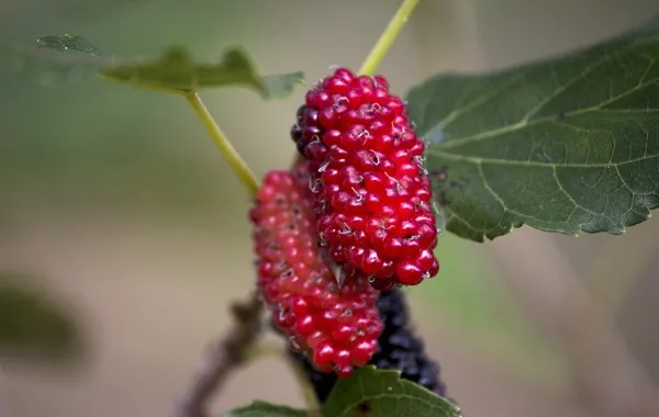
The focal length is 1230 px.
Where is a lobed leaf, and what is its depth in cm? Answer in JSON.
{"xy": [162, 67], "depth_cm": 12.7}
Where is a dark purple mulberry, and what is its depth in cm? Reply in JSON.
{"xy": [389, 351], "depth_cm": 15.2}
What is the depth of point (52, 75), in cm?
13.4
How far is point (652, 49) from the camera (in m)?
0.15
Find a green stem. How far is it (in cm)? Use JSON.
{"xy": [224, 145], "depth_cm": 14.8}
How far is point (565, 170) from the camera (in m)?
0.15
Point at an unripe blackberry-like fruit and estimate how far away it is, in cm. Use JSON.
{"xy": [368, 180], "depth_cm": 13.5}
